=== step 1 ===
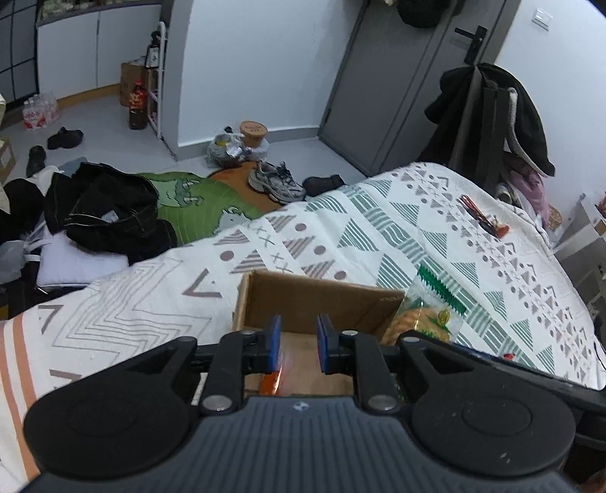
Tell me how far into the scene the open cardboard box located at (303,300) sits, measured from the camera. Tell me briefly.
Around 10.2 inches.
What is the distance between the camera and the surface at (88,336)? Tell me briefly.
8.8 inches or so.
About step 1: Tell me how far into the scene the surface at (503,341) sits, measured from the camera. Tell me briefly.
The depth is 14.1 inches.
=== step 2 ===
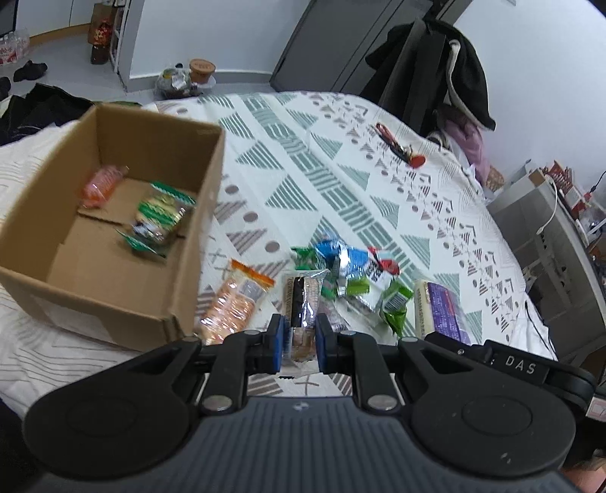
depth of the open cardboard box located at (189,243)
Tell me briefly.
About 6.8 inches.
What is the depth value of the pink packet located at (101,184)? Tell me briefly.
The pink packet located at (101,184) sits about 9.4 inches away.
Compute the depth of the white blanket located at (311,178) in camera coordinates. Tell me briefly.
Maybe 16.8 inches.
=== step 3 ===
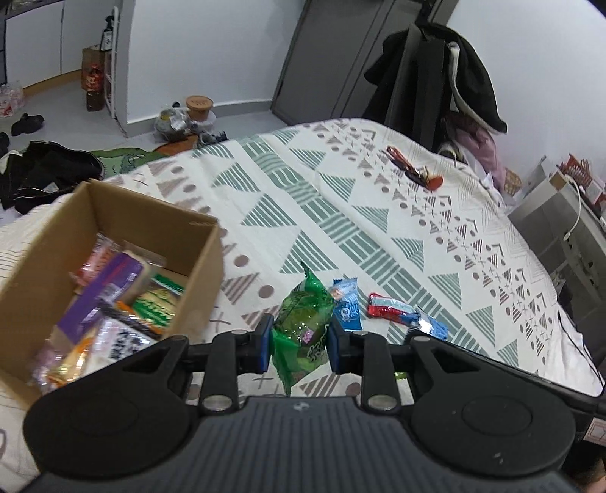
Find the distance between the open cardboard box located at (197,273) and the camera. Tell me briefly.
7.6 inches or so.
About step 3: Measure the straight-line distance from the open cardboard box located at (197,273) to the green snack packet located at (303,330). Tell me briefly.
It's about 3.9 inches.
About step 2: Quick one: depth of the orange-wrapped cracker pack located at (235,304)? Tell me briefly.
That's 9.5 inches.
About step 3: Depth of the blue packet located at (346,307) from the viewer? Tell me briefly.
It's roughly 11.5 inches from the lens.
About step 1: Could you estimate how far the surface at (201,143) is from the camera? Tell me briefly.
Roughly 47.5 inches.
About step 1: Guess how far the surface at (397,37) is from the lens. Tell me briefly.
Maybe 41.5 inches.
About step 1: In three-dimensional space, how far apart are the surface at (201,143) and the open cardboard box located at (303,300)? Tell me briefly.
That's roughly 47.2 inches.
